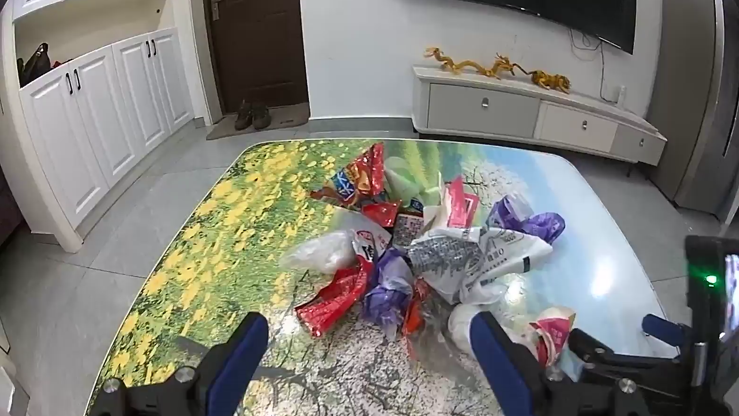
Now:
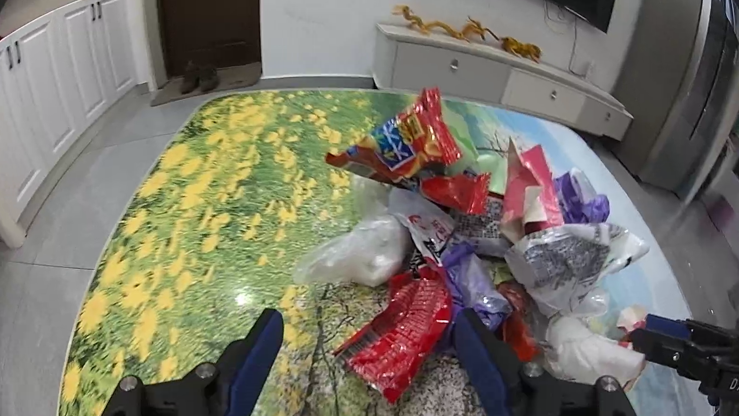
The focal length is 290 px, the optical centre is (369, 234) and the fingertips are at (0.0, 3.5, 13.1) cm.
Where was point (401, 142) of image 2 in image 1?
[348, 182]
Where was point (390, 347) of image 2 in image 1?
[325, 306]
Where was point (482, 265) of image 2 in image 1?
[402, 263]
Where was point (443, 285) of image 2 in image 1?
[367, 273]
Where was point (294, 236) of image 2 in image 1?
[292, 244]
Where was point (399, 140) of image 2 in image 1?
[347, 181]
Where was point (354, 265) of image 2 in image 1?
[317, 260]
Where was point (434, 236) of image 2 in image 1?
[378, 245]
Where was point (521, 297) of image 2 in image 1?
[426, 286]
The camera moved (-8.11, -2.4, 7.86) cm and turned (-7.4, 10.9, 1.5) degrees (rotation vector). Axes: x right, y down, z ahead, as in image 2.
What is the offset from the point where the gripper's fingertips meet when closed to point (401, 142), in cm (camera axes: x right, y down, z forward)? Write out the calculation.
Same point in image 1: (348, 182)
Lens distortion: small
With the camera's turn undone = (348, 182) rotated by (7.4, -10.9, -1.5) degrees = (287, 141)
Disparity in x = 287 - 401 = -114 px
Pixels from centre = 287 - 369 = -82 px
Depth = (focal length * move right - pixels from centre * move ahead) / disparity = (290 * (-8.11) - (-82) * 7.86) / (-114) = (-2351.9 - (-644.52)) / (-114) = -1707.38 / (-114) = 15.0 cm
Right of the camera ≈ 1.7 cm
Down from the camera ≈ -5.0 cm
Offset = (right, down, depth) - fingertips = (1.7, -5.0, 15.0) - (0.0, 3.5, 13.1) = (1.7, -8.5, 1.9) cm
Would closing now pinch that exact spot? no
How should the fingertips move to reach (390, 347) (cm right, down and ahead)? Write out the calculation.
Same point in image 1: (325, 306)
Lens distortion: small
With the camera's turn undone = (325, 306) rotated by (7.4, -10.9, -1.5) degrees = (269, 271)
Disparity in x = 269 - 390 = -121 px
Pixels from centre = 269 - 369 = -100 px
Depth = (focal length * move right - pixels from centre * move ahead) / disparity = (290 * (-8.11) - (-100) * 7.86) / (-121) = (-2351.9 - (-786)) / (-121) = -1565.9 / (-121) = 12.9 cm
Right of the camera ≈ 1.0 cm
Down from the camera ≈ 5.3 cm
Offset = (right, down, depth) - fingertips = (1.0, 5.3, 12.9) - (0.0, 3.5, 13.1) = (1.0, 1.8, -0.2) cm
Would closing now pinch that exact spot? maybe
